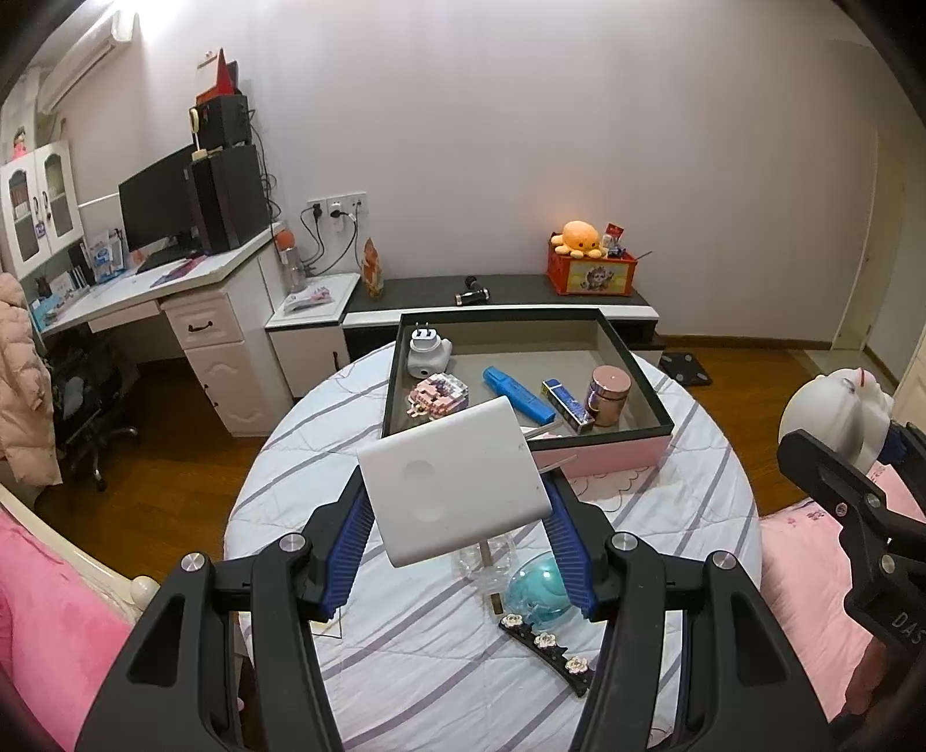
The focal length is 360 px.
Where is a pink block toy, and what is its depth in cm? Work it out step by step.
Position in the image: (437, 397)
Endpoints: (409, 406), (466, 385)
Apparent size = sqrt((466 - 409)**2 + (406 - 385)**2) = 61 px
Real size ~ 6.0 cm
Distance = focal length * real size / apparent size = 360 * 6.0 / 61 = 35.4 cm
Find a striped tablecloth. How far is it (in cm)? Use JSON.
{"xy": [404, 636], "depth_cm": 21.5}
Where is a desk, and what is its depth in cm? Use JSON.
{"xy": [173, 301], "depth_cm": 87.7}
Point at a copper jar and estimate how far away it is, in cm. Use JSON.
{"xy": [608, 394], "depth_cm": 34.3}
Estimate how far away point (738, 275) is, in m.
1.425
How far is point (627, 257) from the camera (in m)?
1.250
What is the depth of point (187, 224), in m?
1.043
